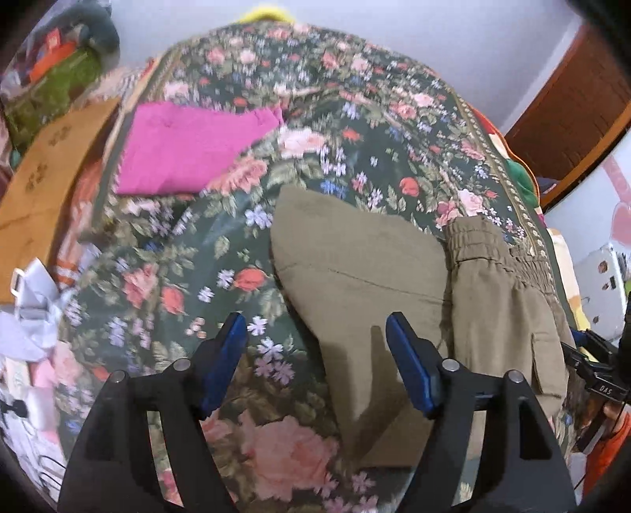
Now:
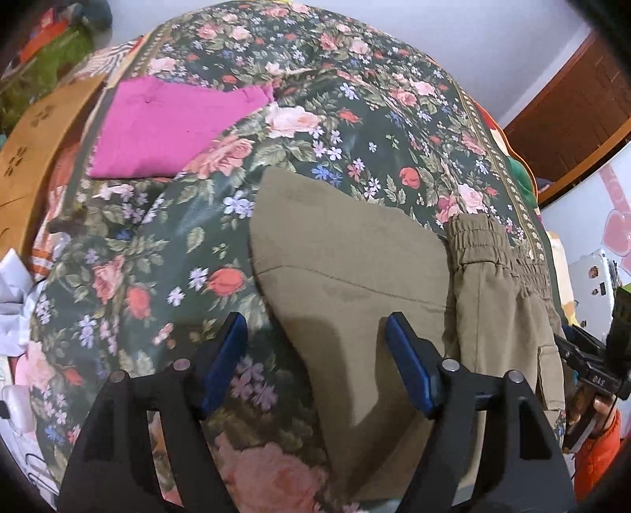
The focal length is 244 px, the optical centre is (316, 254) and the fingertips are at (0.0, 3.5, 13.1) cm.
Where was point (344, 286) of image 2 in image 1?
[353, 282]
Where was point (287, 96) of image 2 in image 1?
[295, 118]
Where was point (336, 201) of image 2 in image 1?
[343, 212]
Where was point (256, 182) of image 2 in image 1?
[273, 197]
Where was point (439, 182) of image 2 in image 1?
[438, 189]
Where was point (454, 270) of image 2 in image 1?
[451, 268]
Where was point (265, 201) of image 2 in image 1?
[282, 213]
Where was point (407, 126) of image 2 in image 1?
[405, 140]
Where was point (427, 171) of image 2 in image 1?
[426, 180]
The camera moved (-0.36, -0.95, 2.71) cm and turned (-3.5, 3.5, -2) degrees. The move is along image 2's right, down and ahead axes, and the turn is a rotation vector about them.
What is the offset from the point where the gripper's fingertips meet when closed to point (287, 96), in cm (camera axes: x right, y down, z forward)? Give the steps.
Match in image 1: (295, 118)
Lens distortion: too large to triangulate
Depth by eye ≈ 21.4 cm
Right of the camera ≈ -3.0 cm
Down from the camera ≈ -16.5 cm
Offset = (right, down, depth) − fingertips = (-3.0, -16.5, 21.4) − (0.0, 3.5, 13.1) = (-3.0, -20.0, 8.3) cm
Is that point where the fingertips would close? no
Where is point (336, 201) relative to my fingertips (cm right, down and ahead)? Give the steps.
Match in image 1: (343, 212)
Lens distortion: small
Without the rotation = (343, 212) rotated by (3.5, -3.5, 2) degrees = (330, 197)
Parallax in x = 330 − 336 = -6 px, too small to triangulate
Depth by eye ≈ 15.1 cm
Right of the camera = (x − centre x) × depth / focal length = (336 − 316) × 15.1 / 244 = 1.2 cm
Down from the camera = (y − centre y) × depth / focal length = (201 − 254) × 15.1 / 244 = -3.3 cm
Offset = (right, down, depth) − fingertips = (1.2, -3.3, 15.1) − (0.0, 3.5, 13.1) = (1.2, -6.8, 2.0) cm
Is that point where the fingertips would close? no
